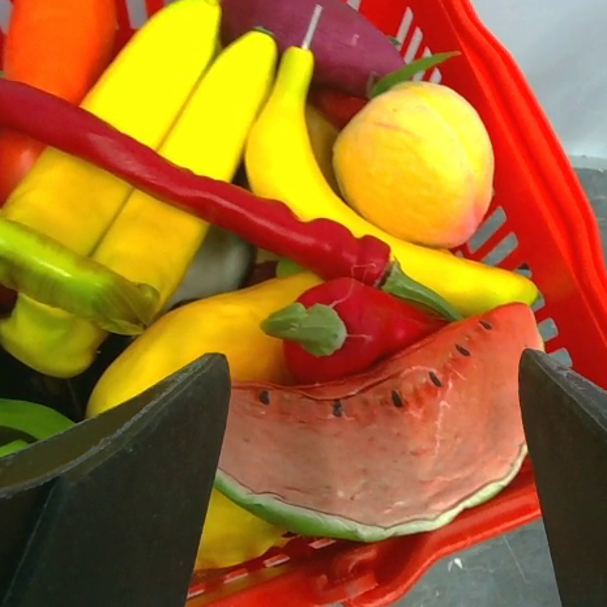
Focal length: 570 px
The real-world width of the peach at (x=410, y=149) is close to 8 centimetres.
The camera sees the peach at (x=410, y=149) at a depth of 25 centimetres.
The distance from the camera to the watermelon slice at (x=360, y=456) comes out to 18 centimetres.
The distance between the lens and the carrot at (x=58, y=46) is 24 centimetres.
